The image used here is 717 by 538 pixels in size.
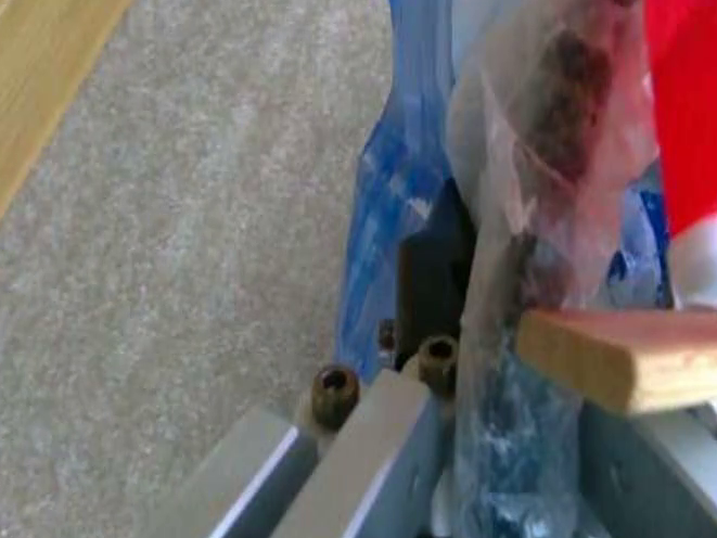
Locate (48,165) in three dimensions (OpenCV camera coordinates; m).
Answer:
(-0.233, -0.060, 0.421)

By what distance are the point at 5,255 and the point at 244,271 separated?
169mm

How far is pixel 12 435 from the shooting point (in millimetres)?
391

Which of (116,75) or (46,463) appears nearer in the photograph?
(46,463)

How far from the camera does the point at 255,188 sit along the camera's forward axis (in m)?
0.425

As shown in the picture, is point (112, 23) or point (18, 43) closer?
point (18, 43)

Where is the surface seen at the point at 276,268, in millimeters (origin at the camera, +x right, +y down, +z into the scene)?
(-62, -1, 415)

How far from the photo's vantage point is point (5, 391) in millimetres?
395

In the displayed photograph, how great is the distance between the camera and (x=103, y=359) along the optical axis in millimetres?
401

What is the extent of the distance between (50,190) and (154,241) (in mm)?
83

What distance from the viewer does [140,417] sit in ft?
1.297

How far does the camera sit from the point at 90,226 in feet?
1.362

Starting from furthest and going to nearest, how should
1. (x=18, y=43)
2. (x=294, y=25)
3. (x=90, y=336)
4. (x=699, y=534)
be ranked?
1. (x=294, y=25)
2. (x=90, y=336)
3. (x=18, y=43)
4. (x=699, y=534)

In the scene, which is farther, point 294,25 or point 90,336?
point 294,25

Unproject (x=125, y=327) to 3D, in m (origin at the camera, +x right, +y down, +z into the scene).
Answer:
(-0.168, 0.031, 0.405)

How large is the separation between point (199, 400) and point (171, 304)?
2.26 inches

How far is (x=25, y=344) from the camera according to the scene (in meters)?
0.401

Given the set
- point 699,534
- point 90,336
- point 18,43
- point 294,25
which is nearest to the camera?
point 699,534

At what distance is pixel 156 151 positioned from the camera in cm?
42.6

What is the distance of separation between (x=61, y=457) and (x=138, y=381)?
0.196 ft

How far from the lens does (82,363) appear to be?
40.0 cm

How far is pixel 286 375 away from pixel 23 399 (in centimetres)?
17.9

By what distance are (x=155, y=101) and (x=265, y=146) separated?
9.0 centimetres
